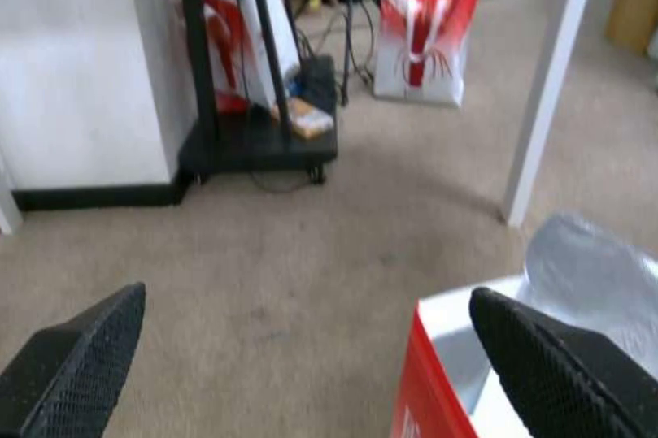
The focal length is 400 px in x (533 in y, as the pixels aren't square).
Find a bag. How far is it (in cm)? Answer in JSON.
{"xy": [426, 18], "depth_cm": 119.4}
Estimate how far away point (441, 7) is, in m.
1.172
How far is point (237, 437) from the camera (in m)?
0.575
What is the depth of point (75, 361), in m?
0.081
